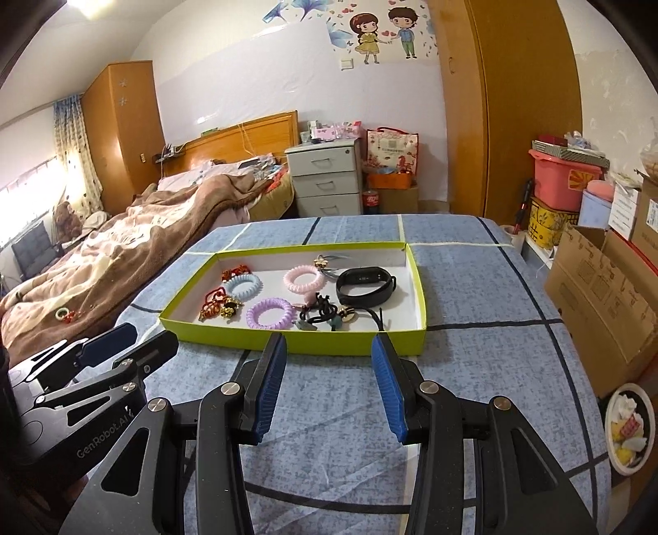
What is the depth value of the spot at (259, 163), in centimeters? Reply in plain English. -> The spot at (259, 163) is at a depth of 153.0 centimeters.
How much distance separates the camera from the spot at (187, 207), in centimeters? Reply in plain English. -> From the viewpoint of this photo, the spot at (187, 207) is 108.3 centimeters away.
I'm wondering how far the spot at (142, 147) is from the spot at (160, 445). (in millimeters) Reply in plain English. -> The spot at (160, 445) and the spot at (142, 147) are 2607 millimeters apart.
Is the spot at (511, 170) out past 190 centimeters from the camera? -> no
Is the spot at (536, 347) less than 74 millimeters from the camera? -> no
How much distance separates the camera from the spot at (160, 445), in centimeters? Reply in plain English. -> The range from the camera to the spot at (160, 445) is 4.7 centimeters.
